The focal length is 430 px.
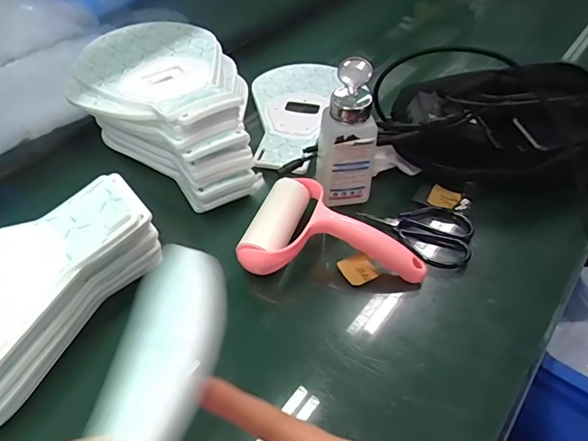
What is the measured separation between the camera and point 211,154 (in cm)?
44.6

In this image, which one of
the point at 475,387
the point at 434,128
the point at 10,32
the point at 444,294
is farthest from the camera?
the point at 10,32

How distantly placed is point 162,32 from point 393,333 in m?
0.466

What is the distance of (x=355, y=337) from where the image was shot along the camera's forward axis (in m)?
0.400

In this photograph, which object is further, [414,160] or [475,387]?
[414,160]

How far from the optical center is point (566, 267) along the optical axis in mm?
451

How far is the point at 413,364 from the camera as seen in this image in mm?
380

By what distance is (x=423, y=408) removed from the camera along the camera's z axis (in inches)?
14.00

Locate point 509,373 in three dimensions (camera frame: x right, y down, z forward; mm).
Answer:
(181, 129, 375)

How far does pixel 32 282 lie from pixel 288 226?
26.9 centimetres

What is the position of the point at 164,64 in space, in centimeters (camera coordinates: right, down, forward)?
(-16.0, -19.3, 52.8)

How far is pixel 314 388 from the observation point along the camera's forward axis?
36.2cm

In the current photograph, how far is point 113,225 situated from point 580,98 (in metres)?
0.498

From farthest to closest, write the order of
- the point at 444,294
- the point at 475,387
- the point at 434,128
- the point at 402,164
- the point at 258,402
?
the point at 402,164
the point at 434,128
the point at 444,294
the point at 475,387
the point at 258,402

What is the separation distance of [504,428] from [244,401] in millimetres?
247

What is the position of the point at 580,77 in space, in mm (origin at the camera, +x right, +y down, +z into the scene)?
(326, -163, 513)

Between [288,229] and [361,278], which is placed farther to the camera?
[288,229]

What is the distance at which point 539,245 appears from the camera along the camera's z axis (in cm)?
47.5

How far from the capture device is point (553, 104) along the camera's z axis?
0.483 meters

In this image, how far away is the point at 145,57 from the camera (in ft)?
1.749

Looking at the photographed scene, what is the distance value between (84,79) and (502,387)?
53.2cm

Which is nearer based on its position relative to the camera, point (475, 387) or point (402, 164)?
point (475, 387)

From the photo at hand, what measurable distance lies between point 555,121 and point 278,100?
351 millimetres
